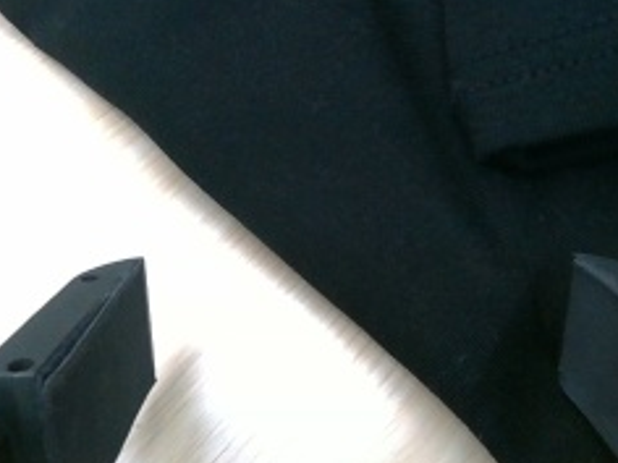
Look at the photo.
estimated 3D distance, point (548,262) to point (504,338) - 19 mm
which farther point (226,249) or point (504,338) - point (226,249)
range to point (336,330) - 115 mm
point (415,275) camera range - 113 mm
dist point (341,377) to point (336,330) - 15 mm
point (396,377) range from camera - 112 mm
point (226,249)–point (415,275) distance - 45 mm
